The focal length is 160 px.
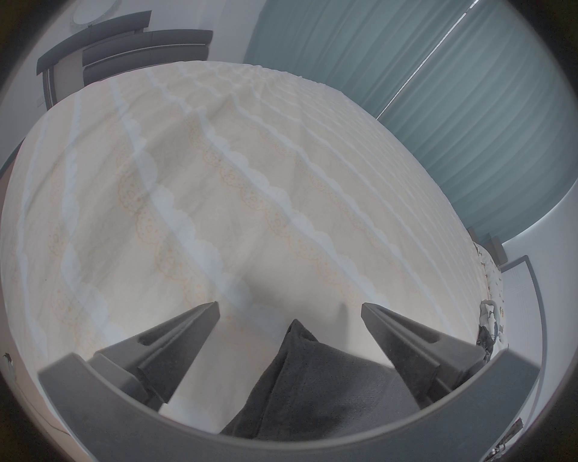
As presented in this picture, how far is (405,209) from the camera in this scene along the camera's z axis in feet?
0.84

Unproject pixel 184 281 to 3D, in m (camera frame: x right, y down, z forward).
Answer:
(-0.063, 0.030, 0.081)

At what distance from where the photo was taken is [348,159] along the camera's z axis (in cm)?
24.0

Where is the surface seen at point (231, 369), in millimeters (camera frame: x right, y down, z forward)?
(-33, 80, 68)

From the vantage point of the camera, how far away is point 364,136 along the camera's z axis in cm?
37.2

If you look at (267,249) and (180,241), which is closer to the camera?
(180,241)

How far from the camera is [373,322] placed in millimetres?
78

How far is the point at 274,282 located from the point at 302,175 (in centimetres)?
12.0

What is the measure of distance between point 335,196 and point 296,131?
125 mm

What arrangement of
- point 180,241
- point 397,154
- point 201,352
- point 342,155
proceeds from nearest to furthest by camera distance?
1. point 201,352
2. point 180,241
3. point 342,155
4. point 397,154

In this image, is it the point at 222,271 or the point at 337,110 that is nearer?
the point at 222,271

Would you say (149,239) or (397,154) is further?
(397,154)

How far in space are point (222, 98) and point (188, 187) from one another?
0.533 ft

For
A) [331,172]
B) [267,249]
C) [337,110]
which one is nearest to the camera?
[267,249]

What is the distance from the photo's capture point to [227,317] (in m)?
0.08

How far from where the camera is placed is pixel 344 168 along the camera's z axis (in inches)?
8.53

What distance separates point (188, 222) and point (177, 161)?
61 millimetres

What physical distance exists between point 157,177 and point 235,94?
198 millimetres

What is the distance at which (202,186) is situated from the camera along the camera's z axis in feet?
0.37

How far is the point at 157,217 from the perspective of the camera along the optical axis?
0.290 feet

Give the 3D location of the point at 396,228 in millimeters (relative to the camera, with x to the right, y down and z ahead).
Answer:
(162, -4, 206)

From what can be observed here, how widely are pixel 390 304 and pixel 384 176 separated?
257 mm

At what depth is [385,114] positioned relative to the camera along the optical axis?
0.95 meters
